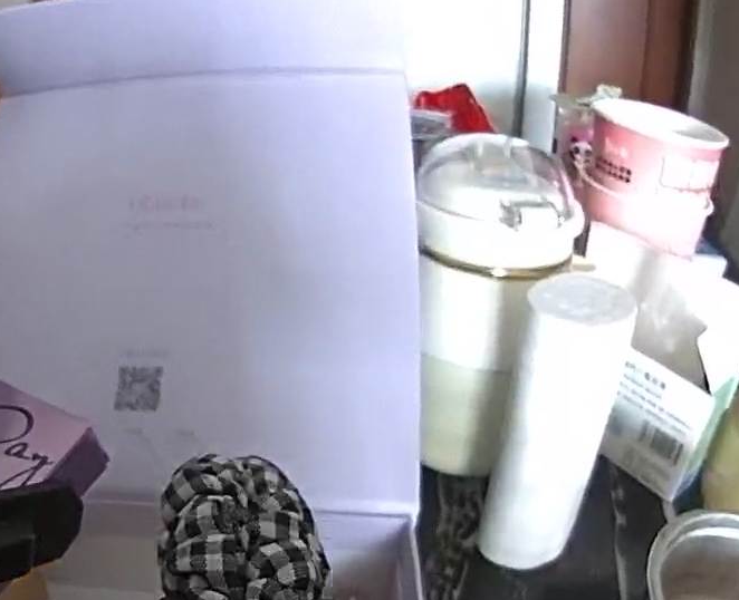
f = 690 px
Q: Quick one: depth of the black-and-white checked scrunchie near (245, 569)? Roughly is fine. Write numbers in words.
A: four inches
Q: How far is the white jar near (485, 301) from me, looking through this camera? Roughly is fine. Write numbers in words.
A: twelve inches
Q: Depth estimate for the surface at (639, 424), please. Roughly is fine. Write numbers in words.
A: fourteen inches
Q: Given the surface at (303, 118) and the surface at (411, 309), return the one farther from the camera.
A: the surface at (303, 118)
Q: I want to know how far the white roll near (552, 413) is from the camera. Roughly is fine. Write numbers in words.
A: ten inches
